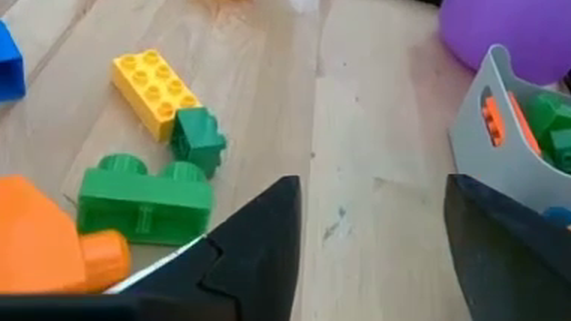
<question>Suppose a toy car drives from the green brick at pixel (134, 203) straight to the photo's left side. Does it have to cross the middle of the photo?</question>
<answer>no</answer>
<question>To move the yellow brick at pixel (153, 90) closer to the middle of the picture, which way would it have to go, right or left?</question>
<answer>right</answer>
<question>Moving sideways, through which edge could the green brick at pixel (134, 203) leave the frame only after the longer trip: left or right?</question>
<answer>right</answer>
<question>If you had to point to where the yellow brick at pixel (153, 90) is, would you point right or left of centre?</question>
<answer>left</answer>
